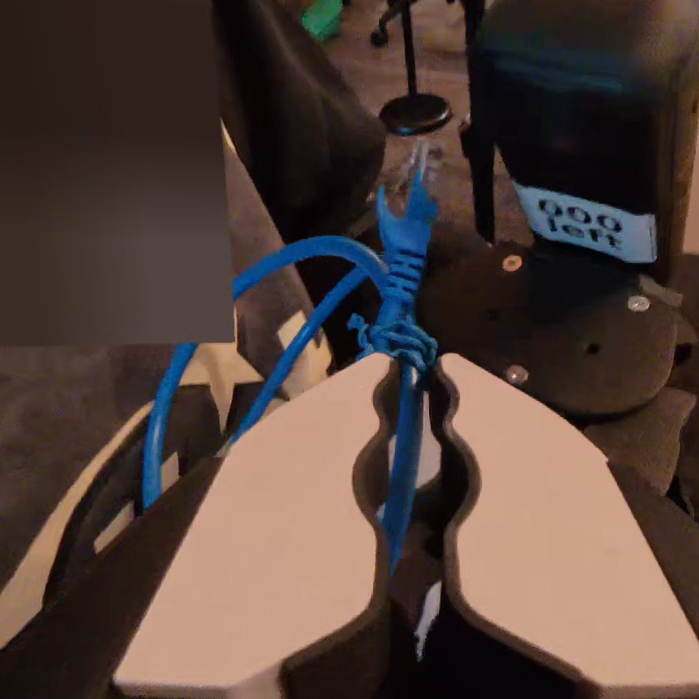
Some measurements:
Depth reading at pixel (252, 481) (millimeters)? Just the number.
91
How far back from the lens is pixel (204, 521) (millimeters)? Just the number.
84
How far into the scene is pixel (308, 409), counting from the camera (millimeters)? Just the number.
108
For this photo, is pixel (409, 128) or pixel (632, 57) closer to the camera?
pixel (632, 57)
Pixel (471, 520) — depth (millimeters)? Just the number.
81
